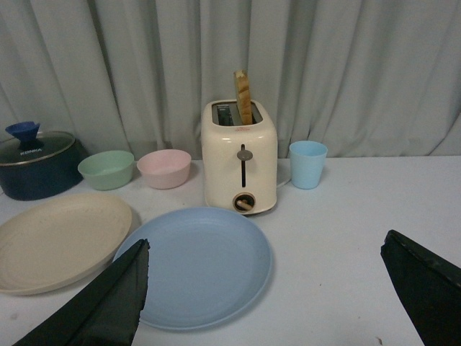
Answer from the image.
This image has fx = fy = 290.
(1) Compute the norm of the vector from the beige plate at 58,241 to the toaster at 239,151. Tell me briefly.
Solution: Around 33.5 centimeters, point to point.
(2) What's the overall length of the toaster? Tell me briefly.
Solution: around 18.2 centimeters
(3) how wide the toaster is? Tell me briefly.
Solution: About 12.5 centimeters, judging by the image.
